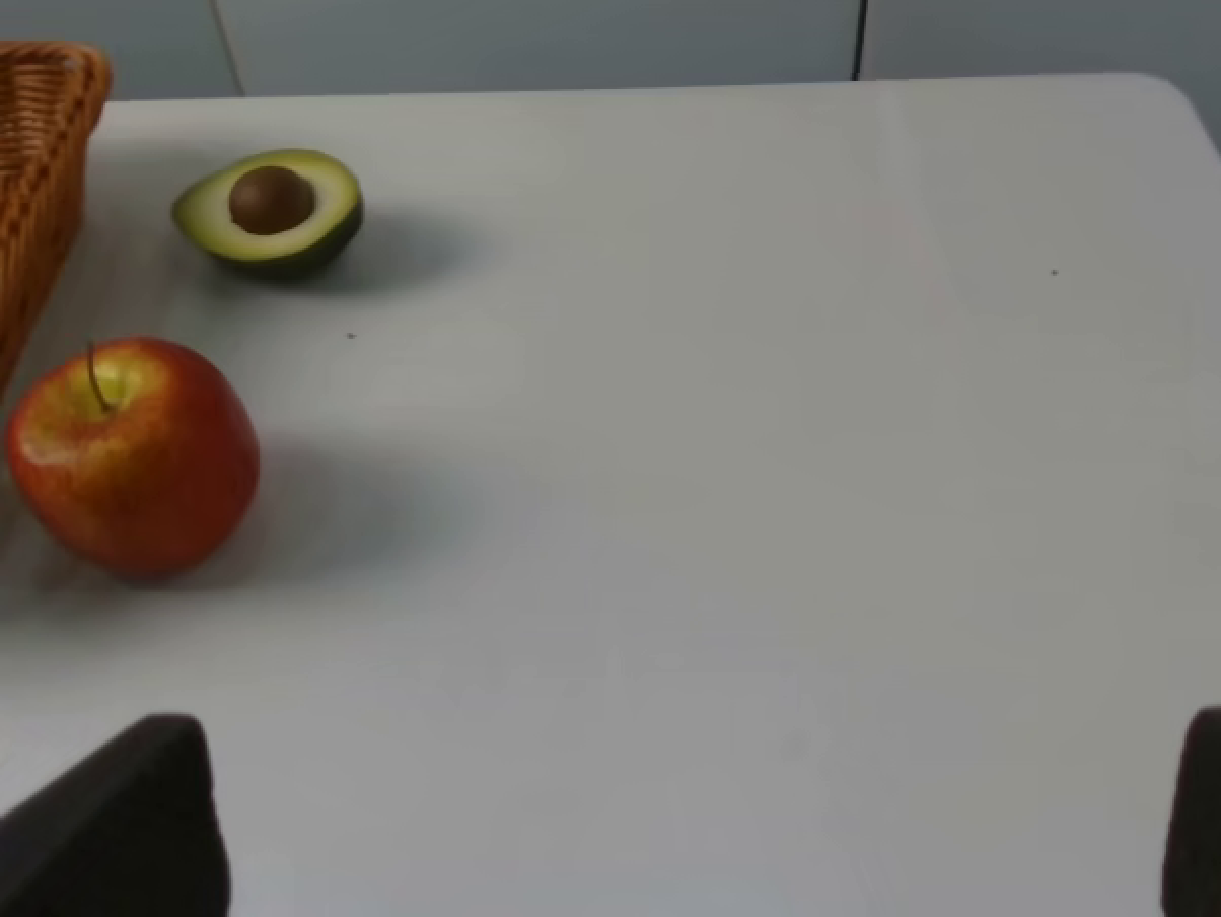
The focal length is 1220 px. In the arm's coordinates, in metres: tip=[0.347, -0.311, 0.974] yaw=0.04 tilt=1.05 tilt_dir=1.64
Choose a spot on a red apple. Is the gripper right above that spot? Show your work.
Red apple: pixel (134, 455)
Spot straight below the gripper: below the picture
Error right in the picture ≈ -0.184 m
Error up in the picture ≈ 0.199 m
Picture right, in the arm's axes = (cos(yaw), sin(yaw)) = (cos(0.04), sin(0.04)) = (0.999, 0.040)
Picture up, in the arm's axes = (-sin(yaw), cos(yaw)) = (-0.040, 0.999)
Move = error right × picture right + error up × picture up = -0.184 × (0.999, 0.040) + 0.199 × (-0.040, 0.999) = (-0.192, 0.191) m
New position = tip + move = (0.347, -0.311) + (-0.192, 0.191) = (0.155, -0.120) m
Distance to move = √((-0.192)² + 0.191²) = 0.271 m
Lined up (within 0.02 m)? 0.271 ≥ 0.02, so no
